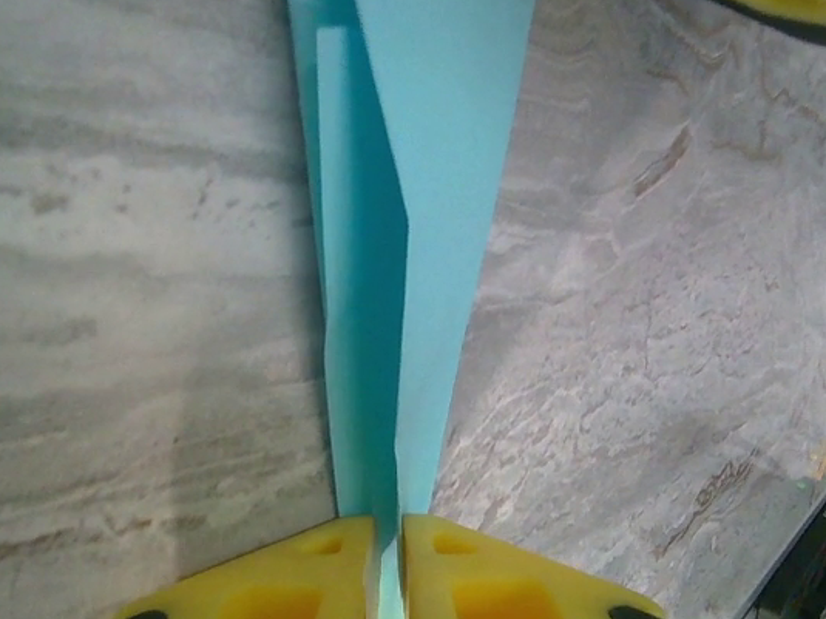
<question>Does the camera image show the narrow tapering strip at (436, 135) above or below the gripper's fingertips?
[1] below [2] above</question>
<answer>[2]</answer>
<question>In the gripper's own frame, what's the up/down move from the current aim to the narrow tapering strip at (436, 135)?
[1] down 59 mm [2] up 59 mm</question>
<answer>[2]</answer>
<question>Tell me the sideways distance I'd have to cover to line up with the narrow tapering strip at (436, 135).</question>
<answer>Right 7 mm.</answer>
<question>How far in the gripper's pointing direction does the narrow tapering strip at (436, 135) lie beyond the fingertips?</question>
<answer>15 mm.</answer>
